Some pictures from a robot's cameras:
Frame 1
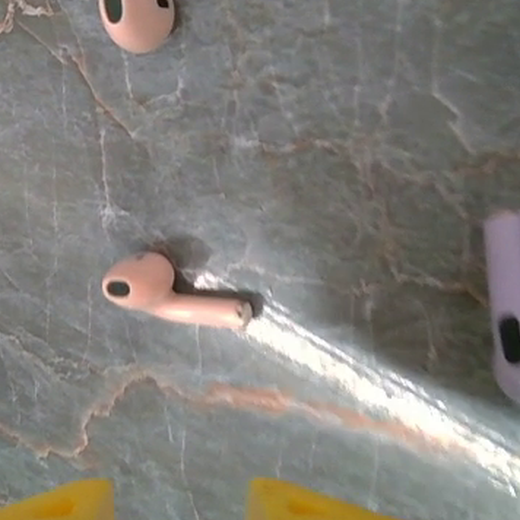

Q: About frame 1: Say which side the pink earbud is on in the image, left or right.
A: left
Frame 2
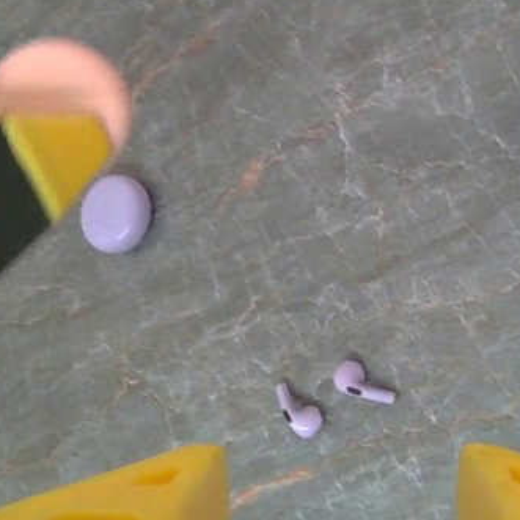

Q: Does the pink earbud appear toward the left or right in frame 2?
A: right
